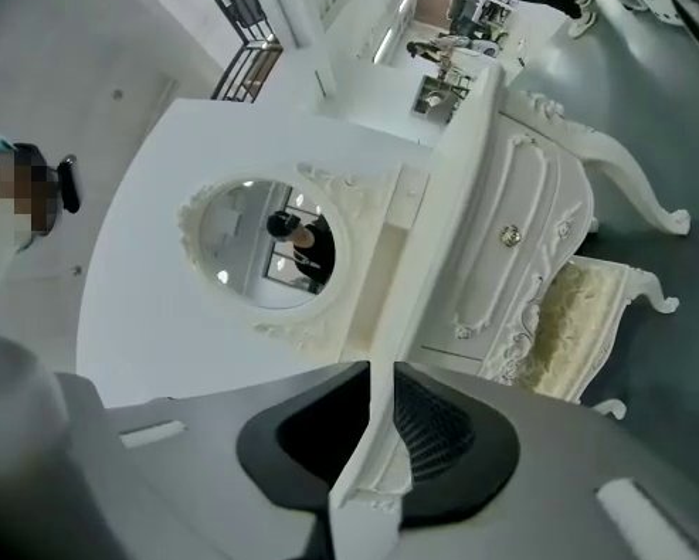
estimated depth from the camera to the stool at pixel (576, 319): 28 cm
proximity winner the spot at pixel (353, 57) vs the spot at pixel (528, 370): the spot at pixel (528, 370)
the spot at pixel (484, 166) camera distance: 23 cm
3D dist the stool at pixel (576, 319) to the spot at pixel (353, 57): 495 cm
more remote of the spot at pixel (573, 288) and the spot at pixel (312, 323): the spot at pixel (312, 323)
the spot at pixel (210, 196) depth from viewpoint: 74 cm
